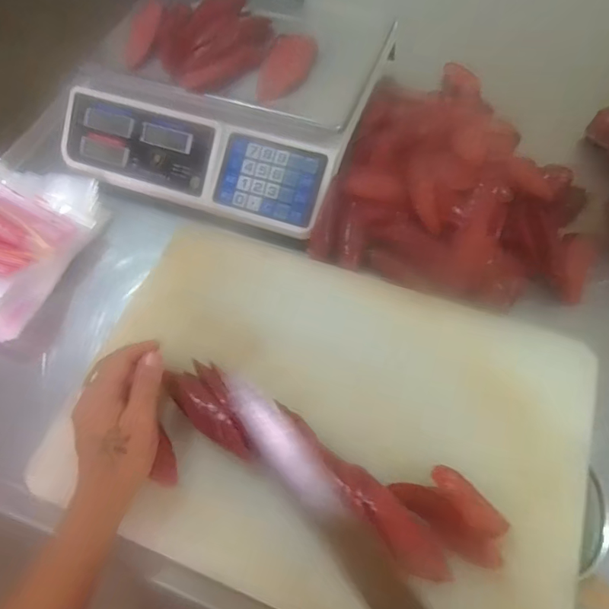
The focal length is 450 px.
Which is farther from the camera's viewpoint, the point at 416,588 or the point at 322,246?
the point at 322,246

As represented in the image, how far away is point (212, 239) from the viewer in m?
0.497

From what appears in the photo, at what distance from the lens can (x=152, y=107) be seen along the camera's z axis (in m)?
0.519

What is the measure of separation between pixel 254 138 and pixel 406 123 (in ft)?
0.582

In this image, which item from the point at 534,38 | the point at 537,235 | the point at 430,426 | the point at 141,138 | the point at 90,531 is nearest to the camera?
the point at 90,531

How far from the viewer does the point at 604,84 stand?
116.2 cm

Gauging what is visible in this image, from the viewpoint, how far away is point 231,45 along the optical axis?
0.509 meters

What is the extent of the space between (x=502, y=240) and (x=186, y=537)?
40.9 cm

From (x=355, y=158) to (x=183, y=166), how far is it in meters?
0.196

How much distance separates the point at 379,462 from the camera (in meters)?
0.370

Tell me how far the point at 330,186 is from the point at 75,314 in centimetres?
31.0

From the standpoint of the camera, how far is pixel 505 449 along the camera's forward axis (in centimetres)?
37.7

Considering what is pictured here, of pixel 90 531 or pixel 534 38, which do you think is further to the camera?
pixel 534 38

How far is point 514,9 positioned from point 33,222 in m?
1.316

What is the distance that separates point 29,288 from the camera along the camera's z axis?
0.457 metres

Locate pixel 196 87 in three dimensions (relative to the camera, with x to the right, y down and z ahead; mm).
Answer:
(-119, -240, 497)

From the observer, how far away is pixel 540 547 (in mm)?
342

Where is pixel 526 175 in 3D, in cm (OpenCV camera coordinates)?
(23.6, -13.7, 47.6)

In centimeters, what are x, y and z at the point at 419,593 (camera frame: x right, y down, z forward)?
(8.0, 20.2, 31.3)

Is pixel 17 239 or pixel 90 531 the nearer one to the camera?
pixel 90 531

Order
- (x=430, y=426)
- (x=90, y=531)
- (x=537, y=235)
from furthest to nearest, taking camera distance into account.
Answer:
(x=537, y=235), (x=430, y=426), (x=90, y=531)

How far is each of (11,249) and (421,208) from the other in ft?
1.407

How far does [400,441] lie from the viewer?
0.380 meters
